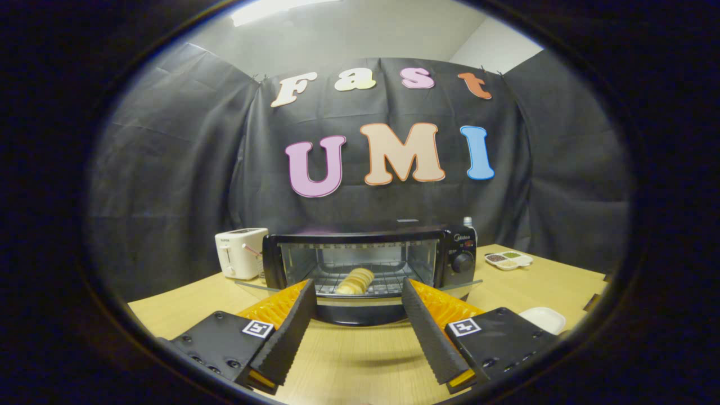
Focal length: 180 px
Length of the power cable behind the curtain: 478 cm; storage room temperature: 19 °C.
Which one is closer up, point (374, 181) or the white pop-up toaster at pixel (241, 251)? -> The white pop-up toaster at pixel (241, 251)
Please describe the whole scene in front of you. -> My two black and orange gripper fingers reach toward an open toaster oven that has a golden, ridged piece of what looks like bread in it. The oven sits on a light wooden table, with a white toaster to its left and a small divided dish to its right. Behind the table hangs a black curtain with colourful letters spelling 'Fast UMI'.
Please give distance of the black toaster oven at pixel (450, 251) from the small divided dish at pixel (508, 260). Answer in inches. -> 17.2 in
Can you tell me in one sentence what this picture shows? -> A fisheye view past two gripper fingers shows an open black toaster oven with a bread-like item in it, on a wooden table in front of black curtains.
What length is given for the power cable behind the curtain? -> 478 cm
